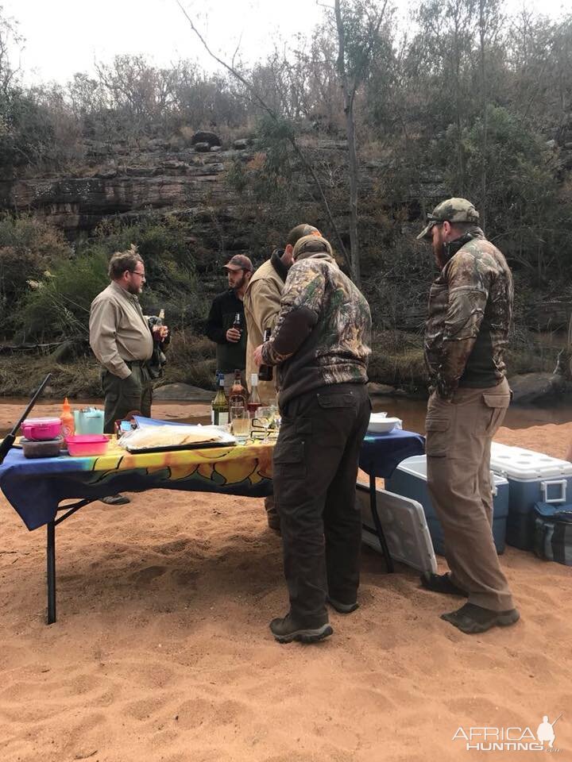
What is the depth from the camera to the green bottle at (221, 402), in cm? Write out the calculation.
Edges: (220, 374), (220, 426)
Physical size across the line of sight ≈ 31.4 cm
Size in pixels = 426 − 374 = 52 px
Focal length ≈ 610 px
Distance = focal length × physical size ÷ size in pixels = 610 × 31.4 ÷ 52 = 368.3 cm
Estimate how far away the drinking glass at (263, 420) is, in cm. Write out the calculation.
Edges: (262, 405), (260, 439)
Physical size across the line of sight ≈ 19.1 cm
Size in pixels = √((262 − 260)² + (439 − 405)²) = 34 px
Distance = focal length × physical size ÷ size in pixels = 610 × 19.1 ÷ 34 = 342.7 cm
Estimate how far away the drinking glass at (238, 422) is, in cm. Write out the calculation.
Edges: (238, 406), (240, 439)
Physical size across the line of sight ≈ 18.1 cm
Size in pixels = √((240 − 238)² + (439 − 406)²) = 33 px
Distance = focal length × physical size ÷ size in pixels = 610 × 18.1 ÷ 33 = 334.6 cm
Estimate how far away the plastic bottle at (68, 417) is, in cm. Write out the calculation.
Edges: (65, 397), (72, 435)
Physical size across the line of sight ≈ 20.1 cm
Size in pixels = √((72 − 65)² + (435 − 397)²) = 39 px
Distance = focal length × physical size ÷ size in pixels = 610 × 20.1 ÷ 39 = 314.4 cm
